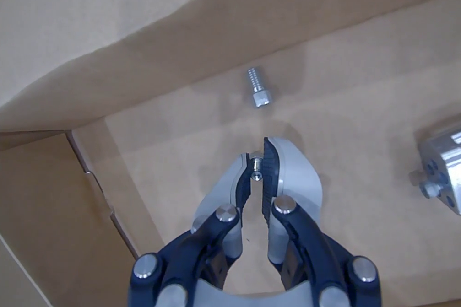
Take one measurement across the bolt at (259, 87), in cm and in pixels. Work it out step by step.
Physical span ≈ 2.2 cm
Endpoints: (254, 67), (264, 106)
Span in the image = √((264 − 254)² + (106 − 67)²) = 40 px
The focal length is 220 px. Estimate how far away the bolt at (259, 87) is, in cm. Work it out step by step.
Distance = focal length × physical span / span in the image = 220 × 2.2 / 40 = 12.1 cm
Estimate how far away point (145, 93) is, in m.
0.12
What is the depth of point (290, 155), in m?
0.11
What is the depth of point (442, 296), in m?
0.15
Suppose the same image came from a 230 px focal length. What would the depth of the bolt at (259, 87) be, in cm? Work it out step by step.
Distance = focal length × physical span / span in the image = 230 × 2.2 / 40 = 12.7 cm
